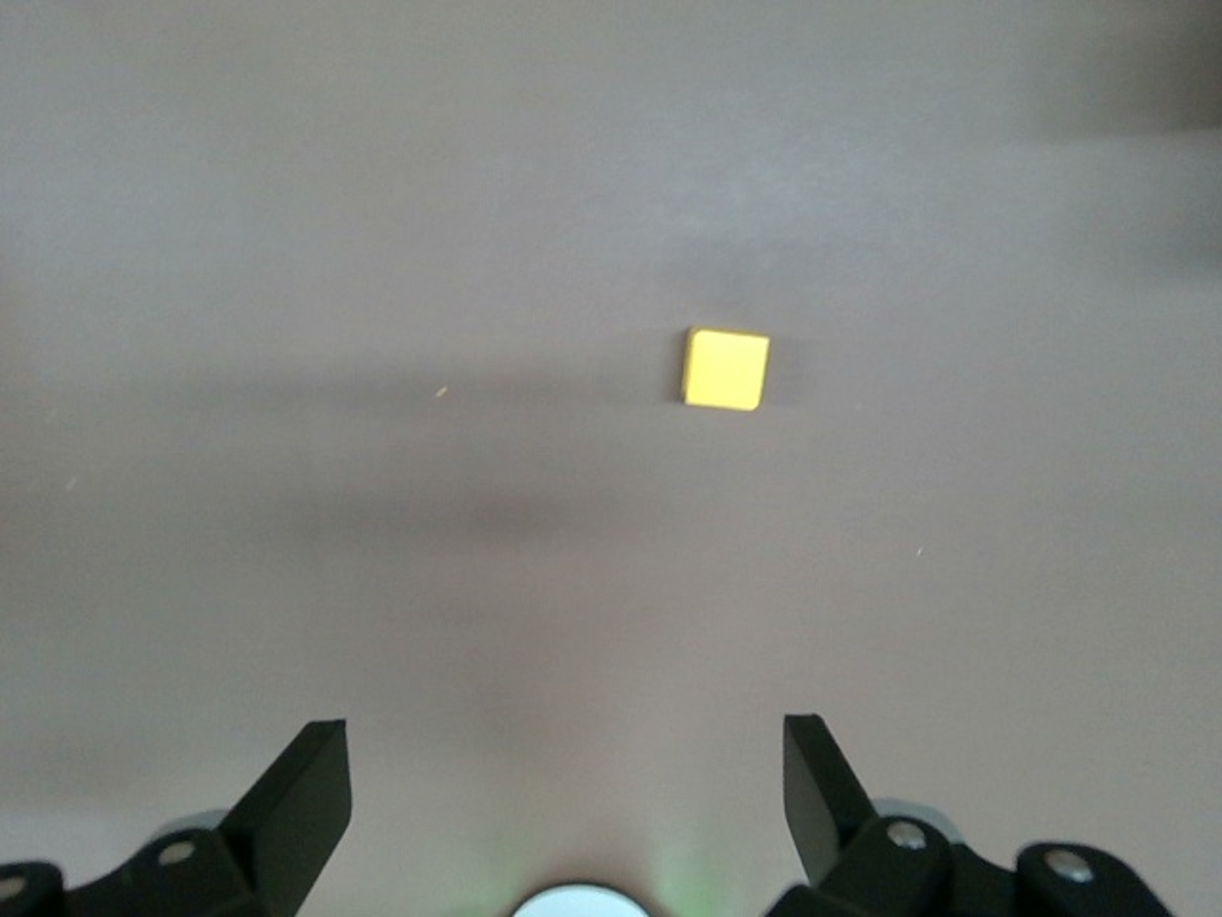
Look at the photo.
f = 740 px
required jaw opening for the small bright yellow cube at (728, 362): 5 cm
